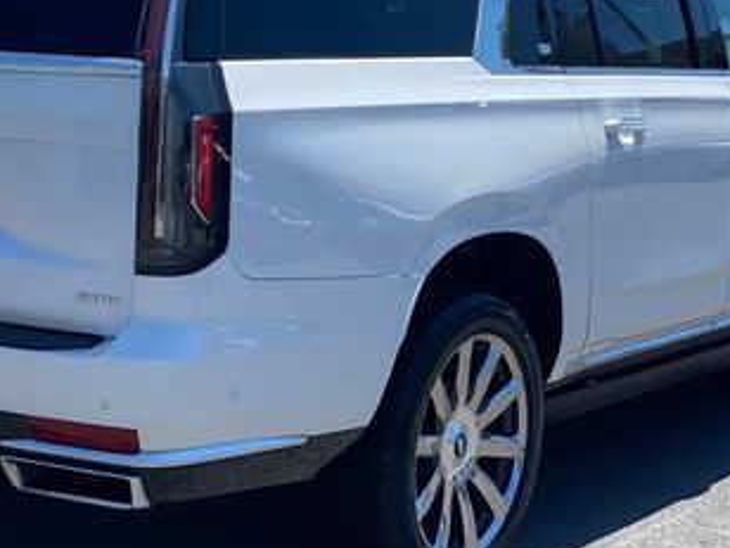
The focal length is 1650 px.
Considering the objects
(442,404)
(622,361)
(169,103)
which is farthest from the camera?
(622,361)

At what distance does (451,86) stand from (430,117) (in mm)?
168

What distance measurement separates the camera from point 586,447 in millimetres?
6501

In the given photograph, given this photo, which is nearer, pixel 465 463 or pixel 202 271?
pixel 202 271

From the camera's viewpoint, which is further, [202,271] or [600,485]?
[600,485]

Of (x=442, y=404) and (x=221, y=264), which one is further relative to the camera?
(x=442, y=404)

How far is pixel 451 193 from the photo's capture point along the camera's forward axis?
4.43 m

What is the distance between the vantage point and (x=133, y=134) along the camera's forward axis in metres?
3.78

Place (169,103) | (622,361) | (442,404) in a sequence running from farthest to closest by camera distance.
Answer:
(622,361), (442,404), (169,103)

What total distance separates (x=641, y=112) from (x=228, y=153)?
1.98 metres

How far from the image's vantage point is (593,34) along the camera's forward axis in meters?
5.33

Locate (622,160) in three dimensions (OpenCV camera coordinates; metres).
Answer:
(0.80, -0.36, 5.25)

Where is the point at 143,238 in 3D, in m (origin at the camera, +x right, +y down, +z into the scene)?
(-0.51, -0.08, 3.80)

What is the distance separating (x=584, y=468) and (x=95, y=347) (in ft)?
9.26

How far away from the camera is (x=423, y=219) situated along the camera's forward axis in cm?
433

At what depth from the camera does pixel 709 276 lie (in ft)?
19.2

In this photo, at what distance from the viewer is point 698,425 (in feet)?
22.6

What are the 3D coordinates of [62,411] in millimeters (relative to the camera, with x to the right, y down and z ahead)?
(-701, 320, 3810)

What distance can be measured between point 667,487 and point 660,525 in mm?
461

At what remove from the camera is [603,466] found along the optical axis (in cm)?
623

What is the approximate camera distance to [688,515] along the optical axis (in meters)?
5.64

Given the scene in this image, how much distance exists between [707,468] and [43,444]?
10.2 ft

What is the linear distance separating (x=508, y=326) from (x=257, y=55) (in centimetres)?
121
